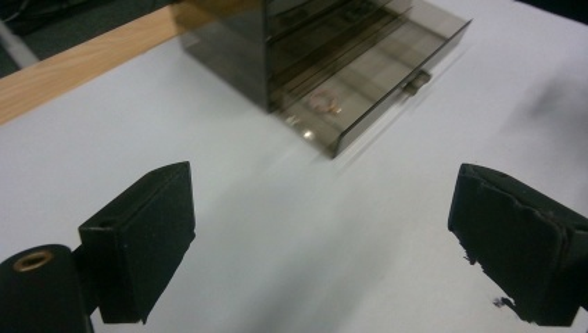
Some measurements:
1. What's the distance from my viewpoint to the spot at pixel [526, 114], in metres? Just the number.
0.281
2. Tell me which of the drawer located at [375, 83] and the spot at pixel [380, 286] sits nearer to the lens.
spot at pixel [380, 286]
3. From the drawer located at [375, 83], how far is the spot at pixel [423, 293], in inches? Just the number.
7.6
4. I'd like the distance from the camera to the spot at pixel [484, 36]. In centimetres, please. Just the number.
34.9
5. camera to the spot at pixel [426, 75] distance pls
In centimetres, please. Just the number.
28.0
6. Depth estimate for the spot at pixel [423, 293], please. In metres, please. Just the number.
0.189
